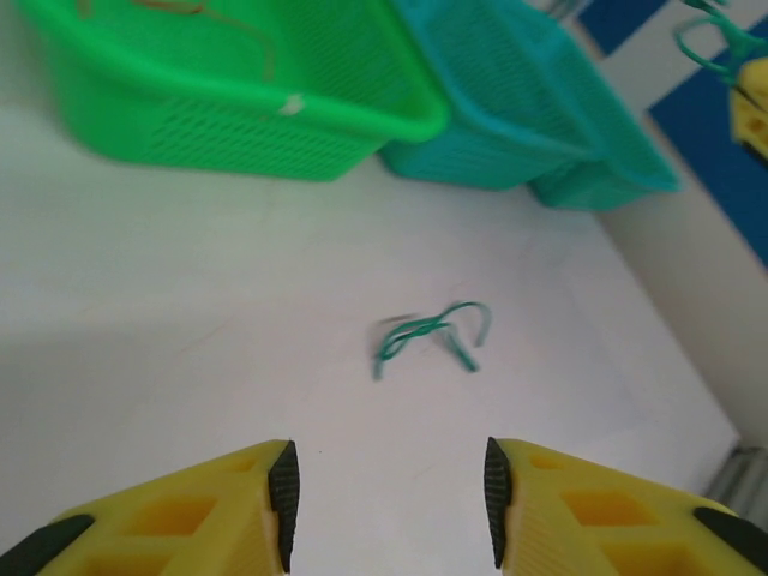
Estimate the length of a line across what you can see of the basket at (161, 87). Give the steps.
Real size ≈ 23.6 cm
Edges: (55, 90), (438, 90)
Apparent size = 438 − 55 = 383 px
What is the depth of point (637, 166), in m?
0.707
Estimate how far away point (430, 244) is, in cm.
41.5
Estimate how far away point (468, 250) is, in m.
0.447
